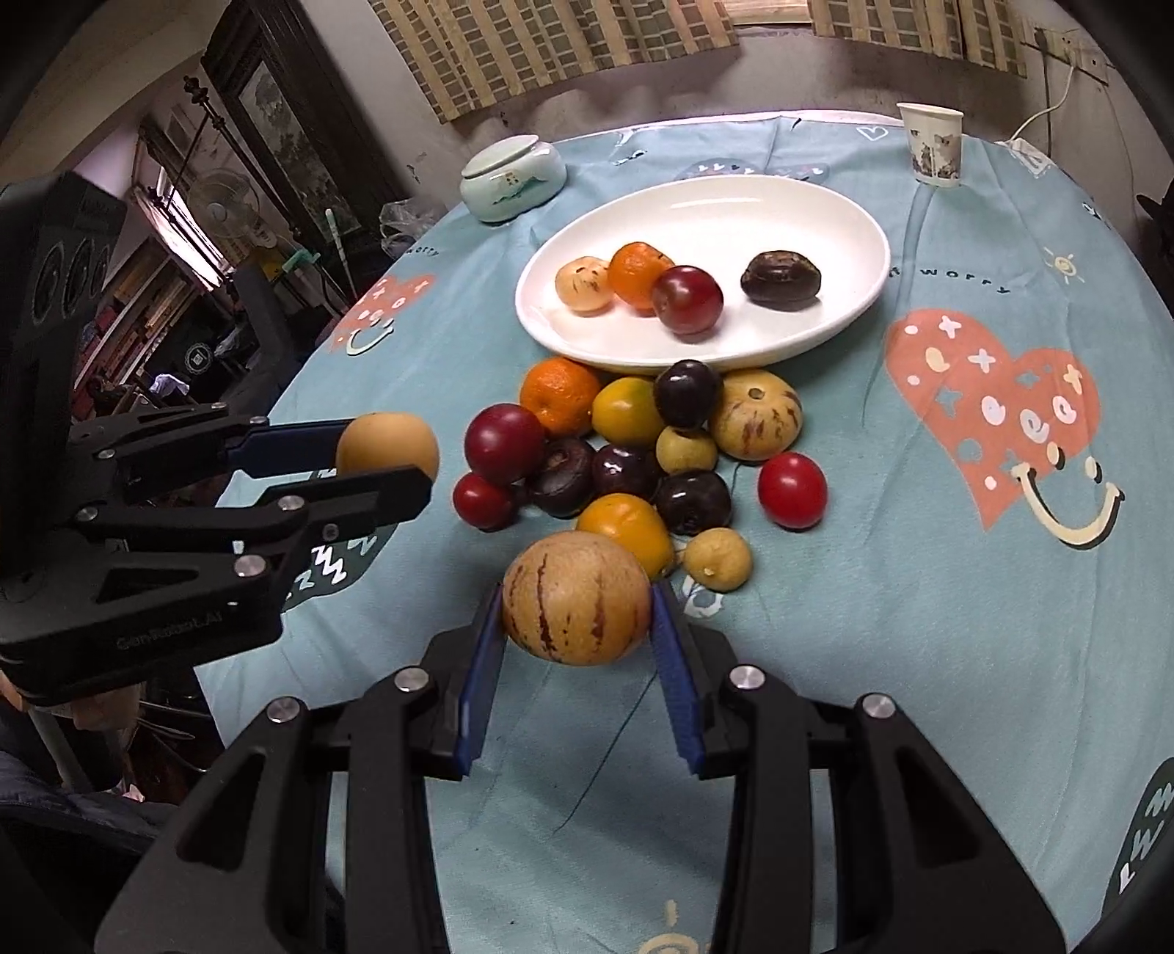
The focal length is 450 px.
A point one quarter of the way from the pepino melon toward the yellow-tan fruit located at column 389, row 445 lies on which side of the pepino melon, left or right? left
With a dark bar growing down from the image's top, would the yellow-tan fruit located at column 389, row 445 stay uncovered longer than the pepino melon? no
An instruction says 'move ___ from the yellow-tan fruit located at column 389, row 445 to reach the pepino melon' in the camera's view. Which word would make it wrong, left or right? left
